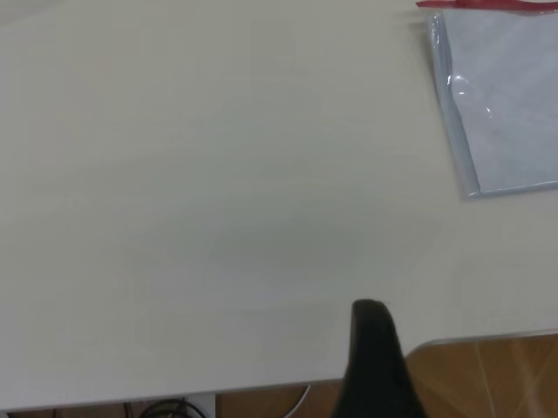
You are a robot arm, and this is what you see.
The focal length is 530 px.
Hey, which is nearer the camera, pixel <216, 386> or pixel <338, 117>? Pixel <216, 386>.
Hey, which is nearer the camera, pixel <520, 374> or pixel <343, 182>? Pixel <343, 182>.
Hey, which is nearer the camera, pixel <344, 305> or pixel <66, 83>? Pixel <344, 305>.
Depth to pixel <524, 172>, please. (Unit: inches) 20.6 inches.
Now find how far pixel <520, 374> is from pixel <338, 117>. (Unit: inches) 35.0 inches.
